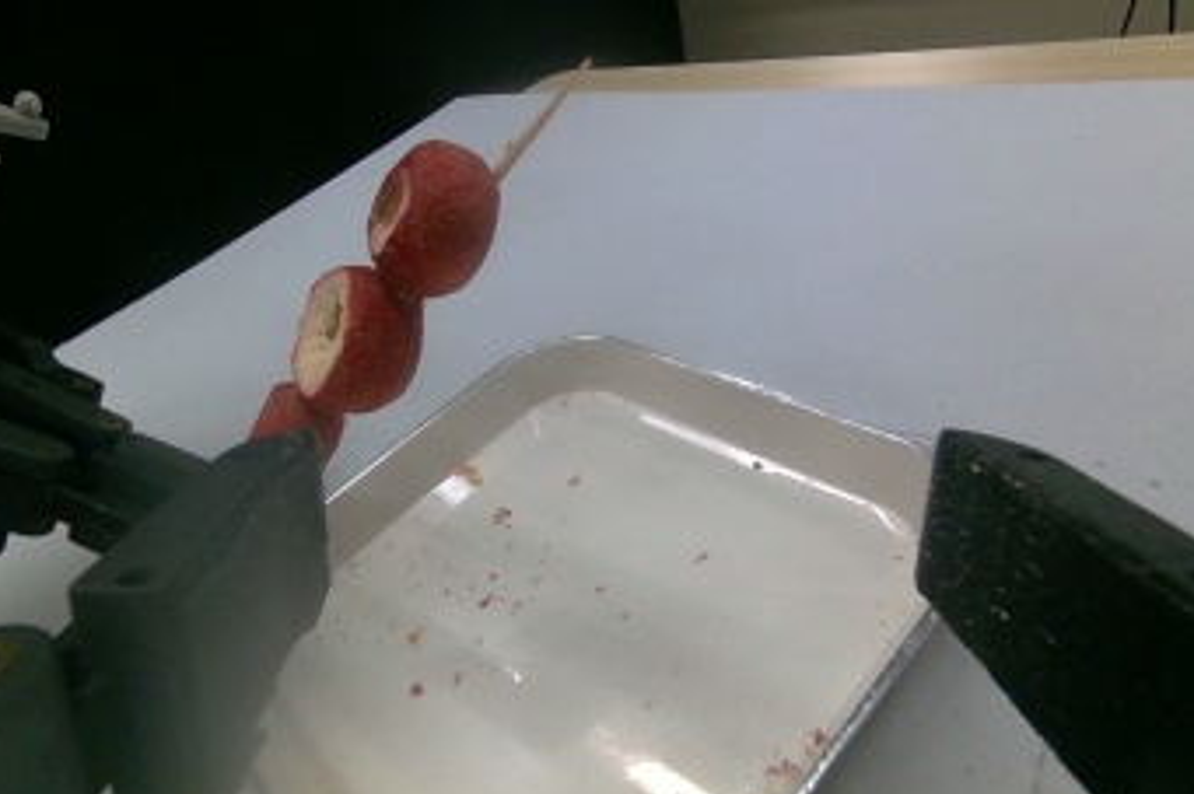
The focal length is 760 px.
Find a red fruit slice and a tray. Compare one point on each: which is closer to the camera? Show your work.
Red fruit slice: pixel (355, 358), depth ≈ 15.0 cm
Tray: pixel (628, 620), depth ≈ 18.0 cm
Depths: 15.0 < 18.0
Answer: red fruit slice
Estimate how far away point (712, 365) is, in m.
0.248
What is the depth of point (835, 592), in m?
0.169
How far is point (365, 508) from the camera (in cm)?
23.1
